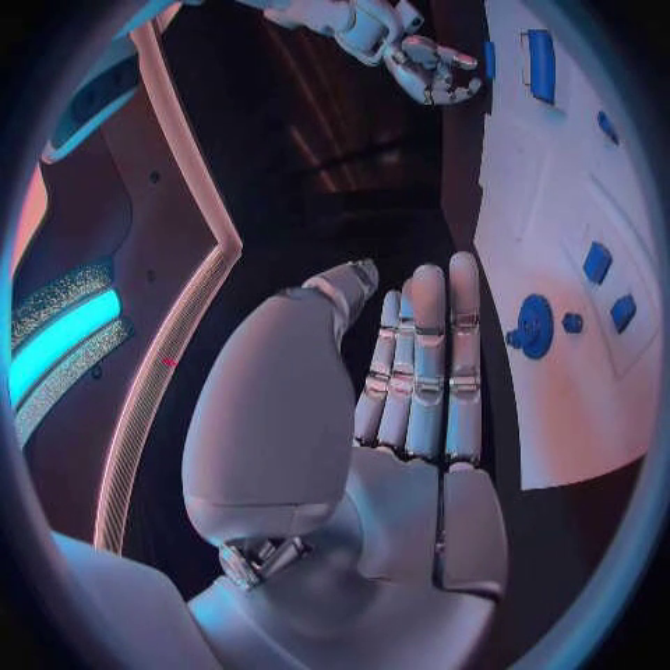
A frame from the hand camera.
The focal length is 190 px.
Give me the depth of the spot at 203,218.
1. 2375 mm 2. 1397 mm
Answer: 2.
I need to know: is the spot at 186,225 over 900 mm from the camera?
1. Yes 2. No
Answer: 1.
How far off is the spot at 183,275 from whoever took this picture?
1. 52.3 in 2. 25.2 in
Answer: 1.
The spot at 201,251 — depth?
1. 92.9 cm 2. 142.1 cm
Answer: 2.
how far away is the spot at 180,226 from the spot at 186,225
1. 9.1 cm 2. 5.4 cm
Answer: 2.
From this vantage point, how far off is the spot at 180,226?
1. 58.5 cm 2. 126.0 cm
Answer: 2.
